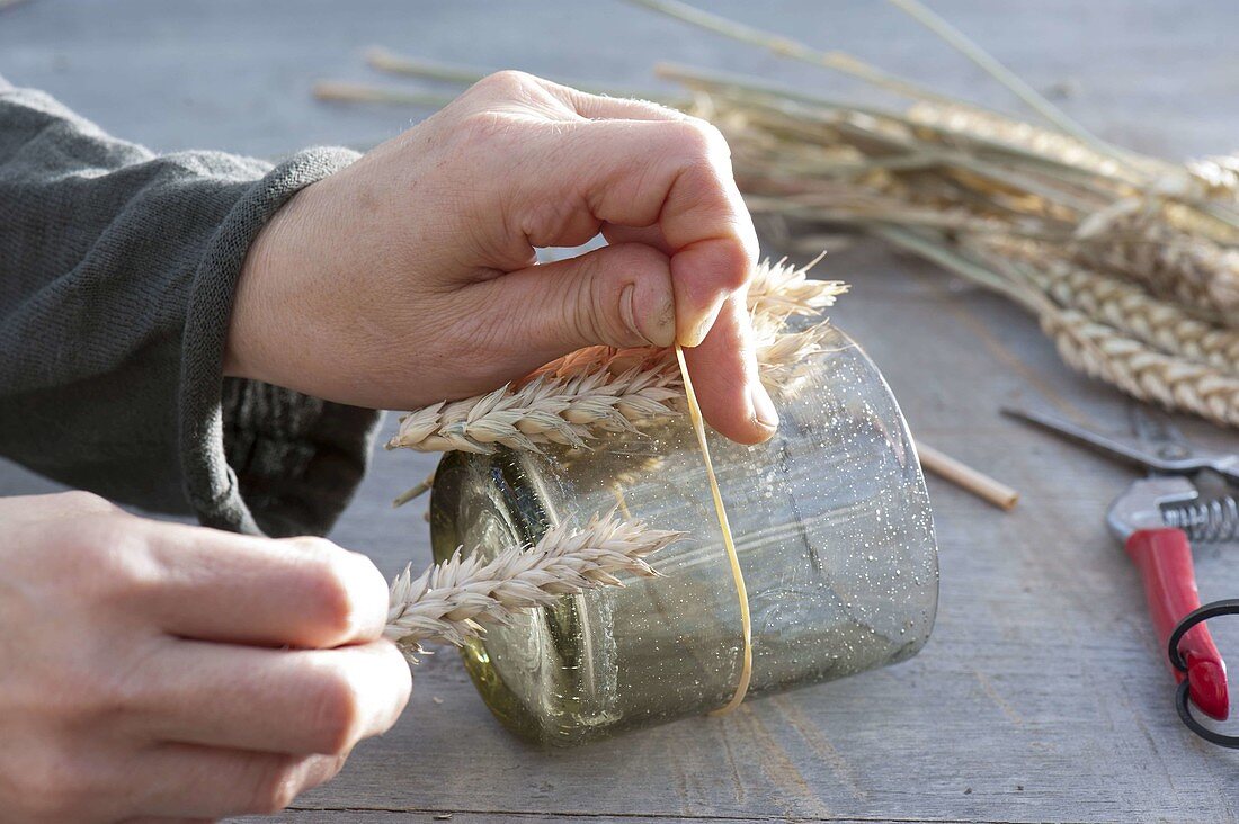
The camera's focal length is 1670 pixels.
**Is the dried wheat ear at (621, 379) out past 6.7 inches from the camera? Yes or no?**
yes

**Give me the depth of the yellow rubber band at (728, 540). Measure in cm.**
30.6

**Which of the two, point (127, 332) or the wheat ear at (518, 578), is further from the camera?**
point (127, 332)

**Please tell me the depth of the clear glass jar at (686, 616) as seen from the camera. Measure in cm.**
31.0

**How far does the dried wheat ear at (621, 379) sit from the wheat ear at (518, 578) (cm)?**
4.6

